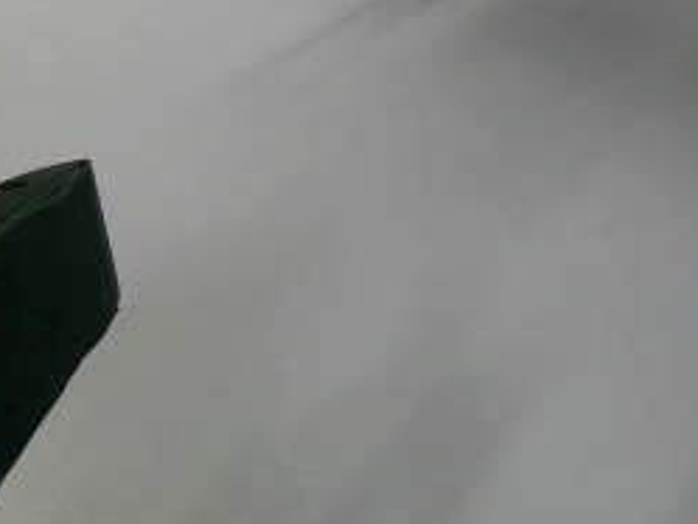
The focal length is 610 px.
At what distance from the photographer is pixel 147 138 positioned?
260mm

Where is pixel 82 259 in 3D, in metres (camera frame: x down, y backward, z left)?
(0.000, -0.081, 0.035)

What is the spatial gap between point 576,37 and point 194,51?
0.19m

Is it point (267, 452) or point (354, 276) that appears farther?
point (354, 276)

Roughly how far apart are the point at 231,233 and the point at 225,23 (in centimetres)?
13.7

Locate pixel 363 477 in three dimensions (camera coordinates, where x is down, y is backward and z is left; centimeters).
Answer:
(6.2, -17.6, -0.4)

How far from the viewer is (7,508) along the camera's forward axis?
17.4 cm

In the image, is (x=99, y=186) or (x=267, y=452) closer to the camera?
(x=267, y=452)

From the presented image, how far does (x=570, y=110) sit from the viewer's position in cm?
26.4

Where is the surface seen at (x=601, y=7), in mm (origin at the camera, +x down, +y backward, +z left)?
(-135, -311, -134)

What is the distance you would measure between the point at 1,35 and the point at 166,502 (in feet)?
0.84

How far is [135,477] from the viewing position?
0.584 ft

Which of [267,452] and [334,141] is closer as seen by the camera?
[267,452]

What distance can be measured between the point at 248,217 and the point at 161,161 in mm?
49

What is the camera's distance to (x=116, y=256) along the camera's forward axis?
224 millimetres

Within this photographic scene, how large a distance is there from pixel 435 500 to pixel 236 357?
0.248ft

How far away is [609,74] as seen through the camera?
0.913ft

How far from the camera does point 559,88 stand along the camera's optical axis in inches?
10.77

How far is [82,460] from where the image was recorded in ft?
0.60

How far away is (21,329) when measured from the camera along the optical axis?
0.230 feet

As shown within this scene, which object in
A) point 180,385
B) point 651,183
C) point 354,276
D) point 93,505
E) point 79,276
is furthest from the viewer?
point 651,183

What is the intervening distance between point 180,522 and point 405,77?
205 millimetres

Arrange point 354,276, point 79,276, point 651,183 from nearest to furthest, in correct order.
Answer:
1. point 79,276
2. point 354,276
3. point 651,183
